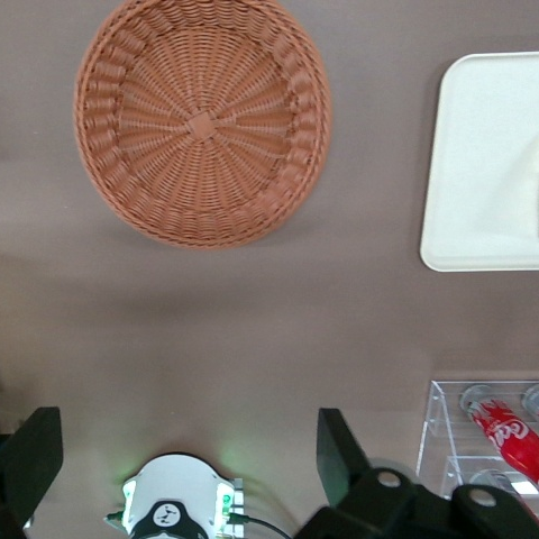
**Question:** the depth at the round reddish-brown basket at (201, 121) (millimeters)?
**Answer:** approximately 536 mm

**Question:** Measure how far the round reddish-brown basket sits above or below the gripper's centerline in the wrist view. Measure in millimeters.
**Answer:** up 177 mm

